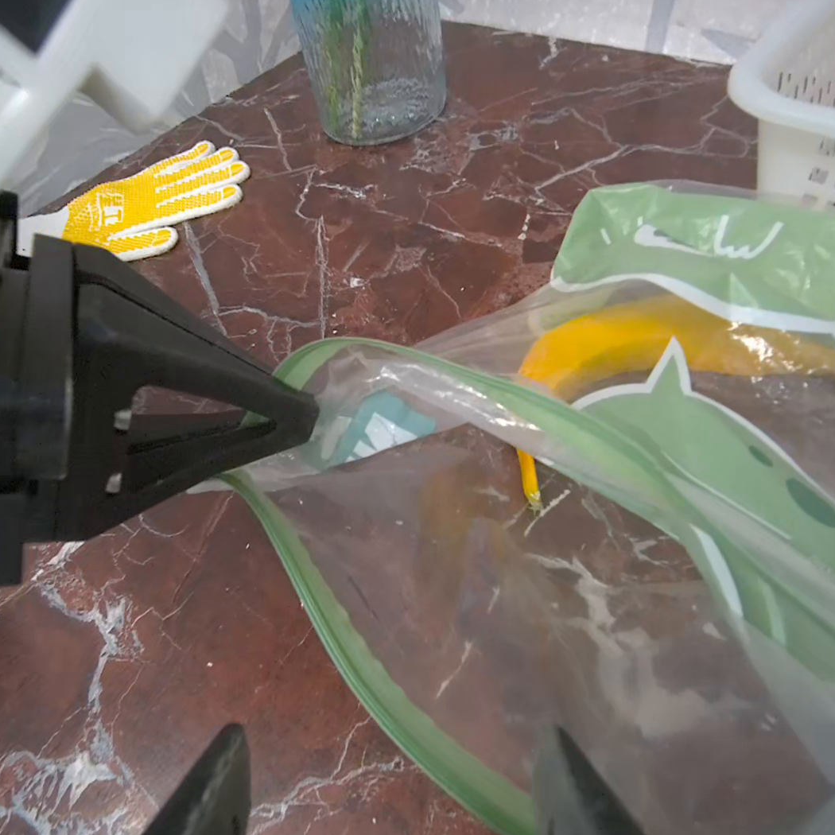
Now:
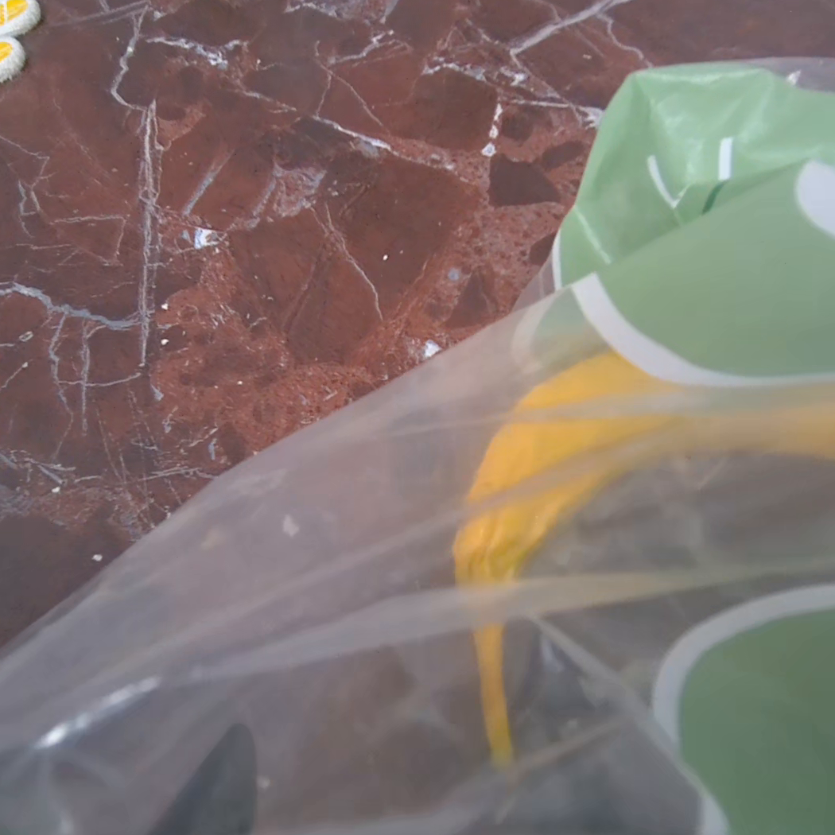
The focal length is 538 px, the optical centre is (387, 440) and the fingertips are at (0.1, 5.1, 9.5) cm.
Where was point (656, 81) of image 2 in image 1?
[601, 193]
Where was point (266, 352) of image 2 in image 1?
[394, 335]
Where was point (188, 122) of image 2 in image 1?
[343, 226]
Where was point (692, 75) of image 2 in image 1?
[619, 189]
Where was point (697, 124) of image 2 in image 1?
[625, 211]
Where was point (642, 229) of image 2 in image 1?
[595, 259]
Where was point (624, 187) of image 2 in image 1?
[586, 242]
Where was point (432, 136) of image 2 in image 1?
[488, 230]
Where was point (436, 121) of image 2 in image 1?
[491, 223]
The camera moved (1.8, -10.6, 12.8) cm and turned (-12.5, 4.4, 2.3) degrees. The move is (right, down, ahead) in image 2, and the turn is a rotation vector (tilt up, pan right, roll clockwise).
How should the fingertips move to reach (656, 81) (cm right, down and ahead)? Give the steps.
In image 1: (601, 193)
Lens distortion: small
With the camera's turn undone = (601, 193) rotated by (12.5, -4.4, -2.3) degrees = (567, 33)
Disparity in x = 567 - 656 = -89 px
Pixels from centre = 567 - 387 = 180 px
Depth = (focal length * move right - pixels from centre * move ahead) / disparity = (538 * 1.8 - 180 * 12.8) / (-89) = (968.4 - 2304) / (-89) = -1335.6 / (-89) = 15.0 cm
Right of the camera: about 7.6 cm
Down from the camera: about -9.4 cm
From the fingertips = (right, down, depth) - fingertips = (7.6, -9.4, 15.0) - (0.1, 5.1, 9.5) = (7.5, -14.5, 5.5) cm
Between the fingers? no
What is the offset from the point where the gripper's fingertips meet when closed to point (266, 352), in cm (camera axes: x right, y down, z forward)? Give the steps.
In image 1: (394, 335)
Lens distortion: small
With the camera's turn undone = (394, 335) rotated by (12.5, -4.4, -2.3) degrees = (344, 206)
Disparity in y = 206 - 352 = -146 px
Pixels from centre = 206 - 440 = -234 px
Depth = (focal length * move down - pixels from centre * move ahead) / disparity = (538 * (-10.6) - (-234) * 12.8) / (-146) = (-5702.8 - (-2995.2)) / (-146) = -2707.6 / (-146) = 18.5 cm
Right of the camera: about -4.2 cm
Down from the camera: about -2.8 cm
From the fingertips = (right, down, depth) - fingertips = (-4.2, -2.8, 18.5) - (0.1, 5.1, 9.5) = (-4.3, -7.9, 9.0) cm
Between the fingers? no
